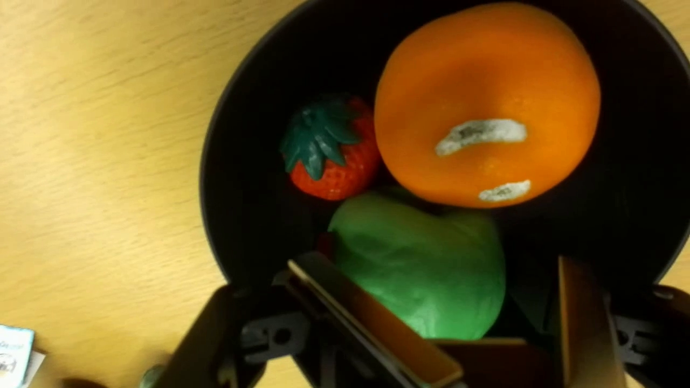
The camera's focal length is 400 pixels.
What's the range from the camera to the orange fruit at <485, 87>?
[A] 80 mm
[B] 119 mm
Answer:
B
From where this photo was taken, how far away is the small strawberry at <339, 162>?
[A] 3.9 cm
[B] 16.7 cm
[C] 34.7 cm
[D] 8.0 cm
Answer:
B
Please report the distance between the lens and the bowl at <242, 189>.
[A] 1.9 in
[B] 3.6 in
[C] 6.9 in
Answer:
C
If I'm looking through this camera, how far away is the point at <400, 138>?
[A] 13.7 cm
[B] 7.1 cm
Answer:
A
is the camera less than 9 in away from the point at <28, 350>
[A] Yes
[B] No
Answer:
B
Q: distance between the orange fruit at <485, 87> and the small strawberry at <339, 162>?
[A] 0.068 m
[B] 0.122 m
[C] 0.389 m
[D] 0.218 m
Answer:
A
